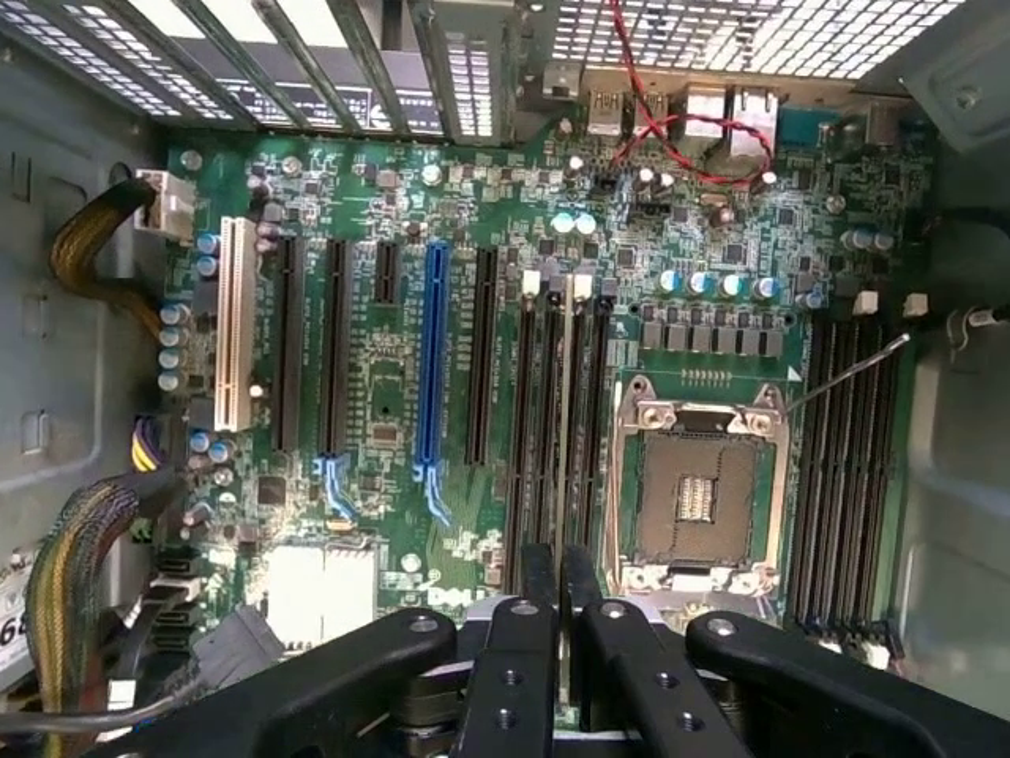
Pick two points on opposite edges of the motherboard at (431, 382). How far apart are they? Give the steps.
Physical size ≈ 29.0 cm
Edge pixels: (165, 396), (854, 361)
Size in the image = √((854 - 165)² + (396 - 361)²) = 690 px
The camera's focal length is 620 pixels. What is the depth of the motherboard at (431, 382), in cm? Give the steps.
Distance = focal length × physical size / size in the image = 620 × 29.0 / 690 = 26.1 cm
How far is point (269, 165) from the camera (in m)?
0.253
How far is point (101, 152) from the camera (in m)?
0.224
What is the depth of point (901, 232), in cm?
26.1
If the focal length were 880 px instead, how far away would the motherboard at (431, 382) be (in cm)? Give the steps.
Distance = focal length × physical size / size in the image = 880 × 29.0 / 690 = 37.0 cm
